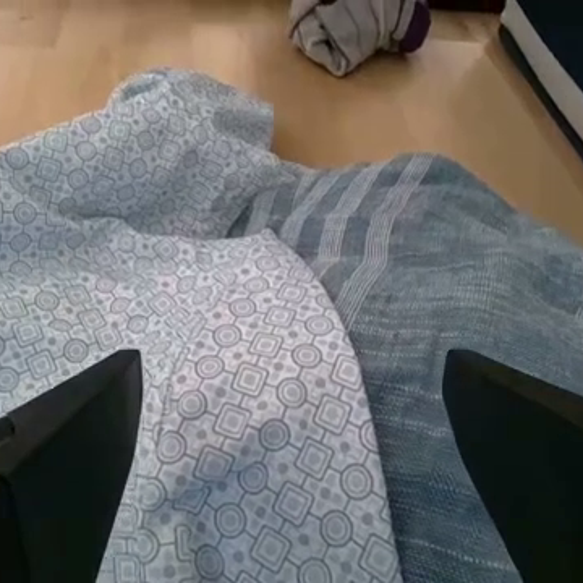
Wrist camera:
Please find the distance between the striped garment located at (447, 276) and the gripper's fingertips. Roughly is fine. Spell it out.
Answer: three inches
